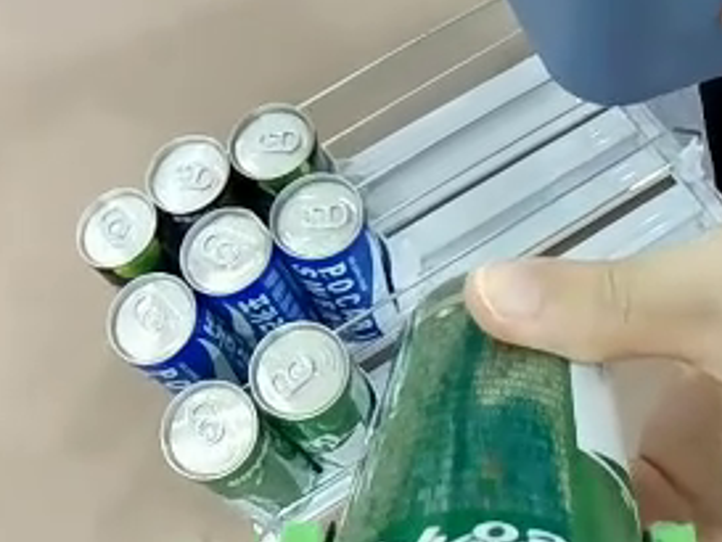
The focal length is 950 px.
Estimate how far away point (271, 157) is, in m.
0.537
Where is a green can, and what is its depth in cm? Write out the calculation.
Pixel: (215, 440)
Opposite edges: (203, 482), (263, 422)
Span in the image = sqrt((263 - 203)**2 + (482 - 422)**2) = 85 px
True span ~ 4.3 cm
Distance from the camera = focal length * true span / span in the image = 950 * 4.3 / 85 = 48.1 cm
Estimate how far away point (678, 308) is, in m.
0.197
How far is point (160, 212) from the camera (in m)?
0.535
